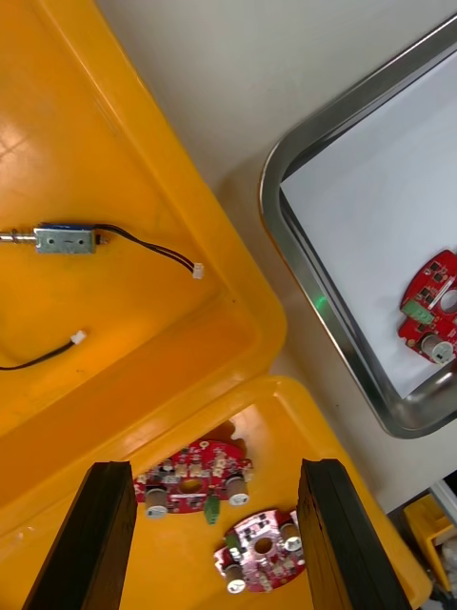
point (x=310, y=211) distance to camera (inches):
9
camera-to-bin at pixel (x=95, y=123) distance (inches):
8
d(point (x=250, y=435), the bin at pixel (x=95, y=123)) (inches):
9
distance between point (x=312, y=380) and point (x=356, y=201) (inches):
5
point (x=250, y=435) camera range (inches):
12
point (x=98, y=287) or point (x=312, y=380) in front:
point (x=98, y=287)
